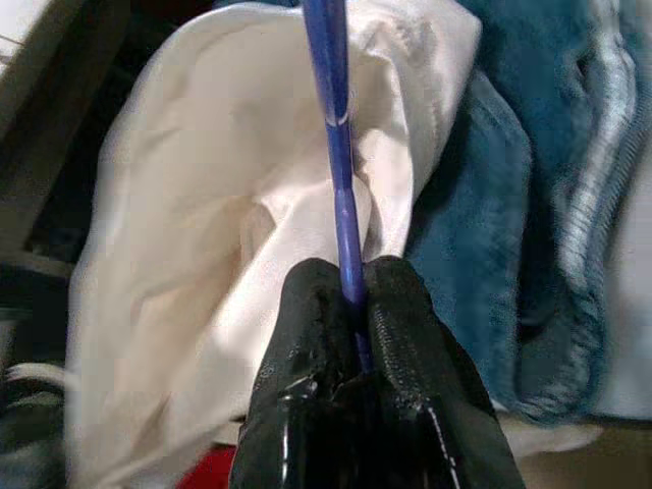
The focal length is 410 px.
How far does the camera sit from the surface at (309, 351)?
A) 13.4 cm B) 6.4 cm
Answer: B)
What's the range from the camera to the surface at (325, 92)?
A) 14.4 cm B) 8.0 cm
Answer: B)
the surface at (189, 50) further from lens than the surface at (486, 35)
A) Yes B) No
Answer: B)
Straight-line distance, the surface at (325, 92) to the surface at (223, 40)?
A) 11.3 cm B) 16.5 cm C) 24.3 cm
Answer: A)
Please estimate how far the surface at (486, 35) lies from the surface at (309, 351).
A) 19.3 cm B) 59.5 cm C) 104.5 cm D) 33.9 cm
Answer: A)
